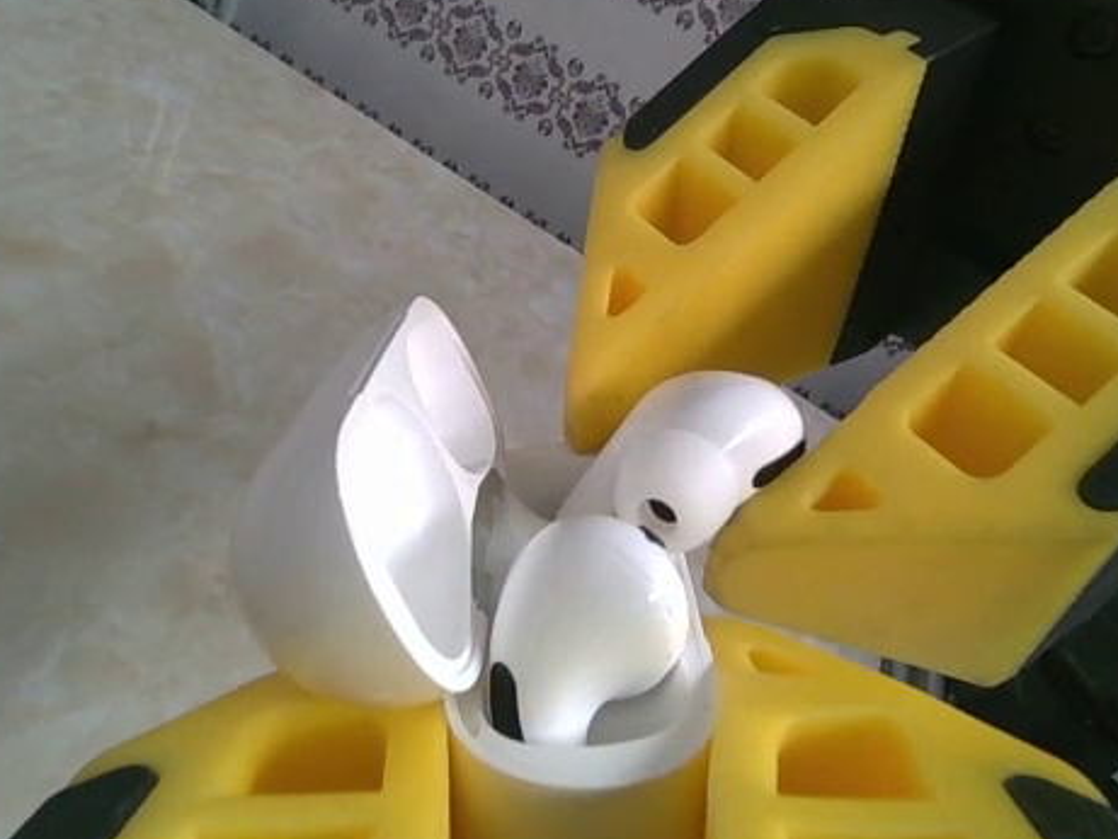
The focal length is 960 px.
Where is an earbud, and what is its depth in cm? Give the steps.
Position in the image: (590, 629)
Opposite edges: (495, 610), (679, 656)
Span in pixels = sqrt((679 - 495)**2 + (656 - 610)**2) = 190 px
Actual span ~ 1.4 cm
Depth = focal length * actual span / span in pixels = 960 * 1.4 / 190 = 7.1 cm
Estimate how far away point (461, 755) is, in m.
0.067
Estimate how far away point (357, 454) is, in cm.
6.9
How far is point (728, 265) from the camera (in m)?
0.117
